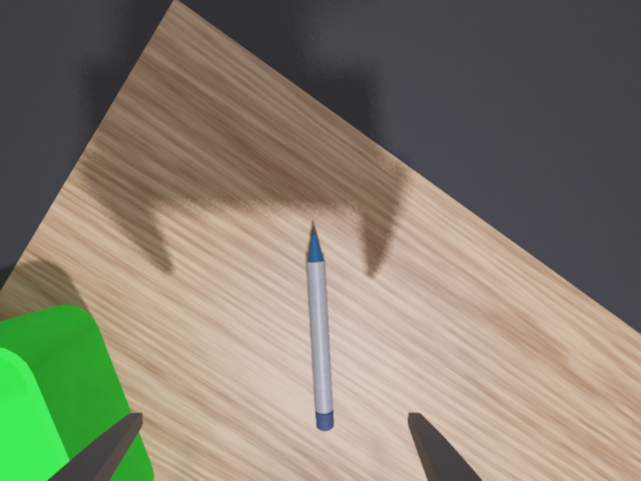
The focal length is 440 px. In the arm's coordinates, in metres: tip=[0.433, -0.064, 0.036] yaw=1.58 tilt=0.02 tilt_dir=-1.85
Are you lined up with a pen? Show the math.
Pen: at (319, 335)
Where the gripper would land: (289, 334)
Error right in the picture ≈ 0.014 m
Error up in the picture ≈ 0.004 m
Picture right, in the arm's axes = (cos(yaw), sin(yaw)) = (cos(1.58), sin(1.58)) = (-0.009, 1.000)
Picture up, in the arm's axes = (-sin(yaw), cos(yaw)) = (-1.000, -0.009)
Move = error right × picture right + error up × picture up = 0.014 × (-0.009, 1.000) + 0.004 × (-1.000, -0.009) = (-0.004, 0.014) m
Target = tip + move = (0.433, -0.064) + (-0.004, 0.014) = (0.429, -0.050) m
Length of the move = √((-0.004)² + 0.014²) = 0.015 m
Lined up (within 0.02 m)? 0.015 < 0.02, so yes
